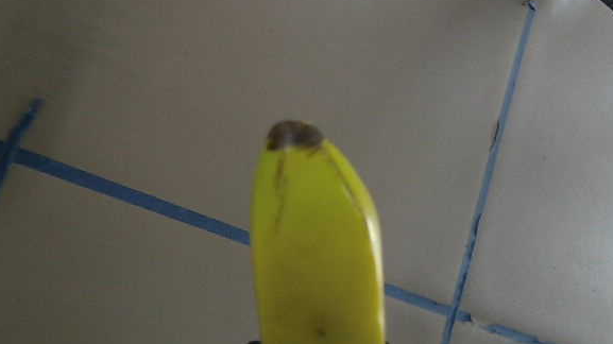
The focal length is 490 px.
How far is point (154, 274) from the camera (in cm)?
34.9
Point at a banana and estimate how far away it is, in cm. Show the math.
Position in the image: (316, 230)
Opposite edges: (251, 242), (379, 237)
Apparent size = √((379 − 251)² + (242 − 237)²) = 128 px
True size ≈ 3.7 cm
Depth = focal length × true size / apparent size = 490 × 3.7 / 128 = 14.2 cm
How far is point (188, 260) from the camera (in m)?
0.360
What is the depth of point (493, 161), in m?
0.497
